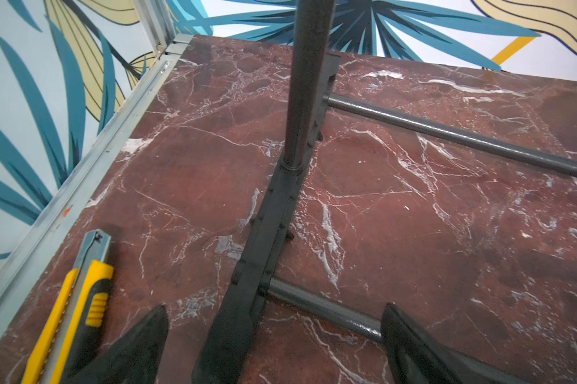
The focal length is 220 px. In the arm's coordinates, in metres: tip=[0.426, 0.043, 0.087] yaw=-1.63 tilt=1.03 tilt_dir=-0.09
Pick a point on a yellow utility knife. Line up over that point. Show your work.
Yellow utility knife: at (77, 299)
Going straight down, the gripper lands at: (269, 321)
Error right in the image ≈ -0.132 m
Error up in the image ≈ 0.011 m
Image right, in the arm's axes = (cos(yaw), sin(yaw)) = (cos(-1.63), sin(-1.63)) = (-0.059, -0.998)
Image up, in the arm's axes = (-sin(yaw), cos(yaw)) = (0.998, -0.059)
Move = error right × image right + error up × image up = -0.132 × (-0.059, -0.998) + 0.011 × (0.998, -0.059) = (0.019, 0.131) m
New position = tip + move = (0.426, 0.043) + (0.019, 0.131) = (0.445, 0.174) m
Distance to move = √(0.019² + 0.131²) = 0.132 m
Lined up before moving (within 0.02 m)? 0.132 ≥ 0.02, so no
